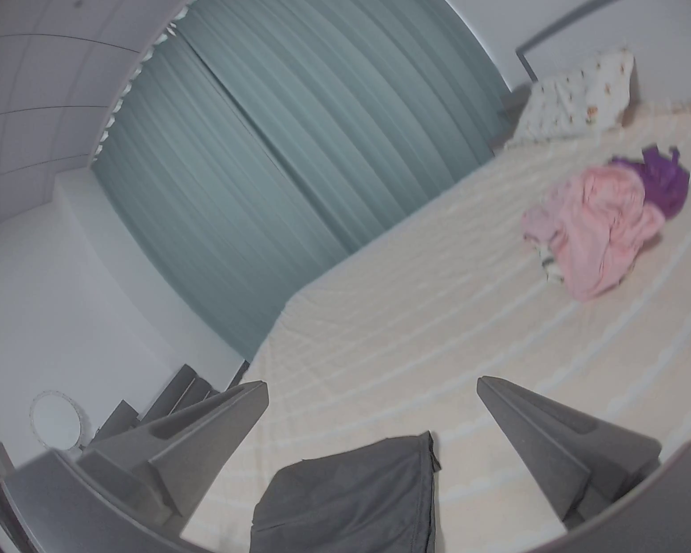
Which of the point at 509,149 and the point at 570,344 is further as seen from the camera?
the point at 509,149

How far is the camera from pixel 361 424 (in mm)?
371

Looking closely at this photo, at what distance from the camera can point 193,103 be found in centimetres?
130.9

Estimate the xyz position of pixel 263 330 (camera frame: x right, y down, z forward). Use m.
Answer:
(-0.803, 0.524, 2.177)

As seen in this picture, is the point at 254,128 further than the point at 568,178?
Yes

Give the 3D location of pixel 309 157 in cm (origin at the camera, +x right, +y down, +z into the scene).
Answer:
(-24.8, -79.1, 143.1)

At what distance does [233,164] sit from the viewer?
1.508 meters

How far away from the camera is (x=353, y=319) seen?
70.4 cm

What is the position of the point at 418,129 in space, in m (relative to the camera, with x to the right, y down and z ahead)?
(0.455, -0.941, 1.267)

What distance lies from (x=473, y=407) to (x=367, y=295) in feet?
1.756

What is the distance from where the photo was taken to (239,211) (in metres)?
1.670

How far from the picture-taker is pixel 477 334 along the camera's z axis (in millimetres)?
351

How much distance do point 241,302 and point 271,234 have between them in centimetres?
76.6

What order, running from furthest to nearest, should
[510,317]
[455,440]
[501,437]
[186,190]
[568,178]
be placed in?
1. [186,190]
2. [568,178]
3. [510,317]
4. [455,440]
5. [501,437]

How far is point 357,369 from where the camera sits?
0.503m

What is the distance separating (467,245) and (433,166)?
3.398ft

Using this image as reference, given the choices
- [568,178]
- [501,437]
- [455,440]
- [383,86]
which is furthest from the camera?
[383,86]

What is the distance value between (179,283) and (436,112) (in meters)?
2.640

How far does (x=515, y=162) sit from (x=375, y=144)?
871 mm

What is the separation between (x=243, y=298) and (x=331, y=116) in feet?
5.446

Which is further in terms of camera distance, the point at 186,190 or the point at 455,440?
the point at 186,190

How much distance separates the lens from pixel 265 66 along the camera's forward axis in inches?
46.08

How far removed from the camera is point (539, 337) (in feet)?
0.849
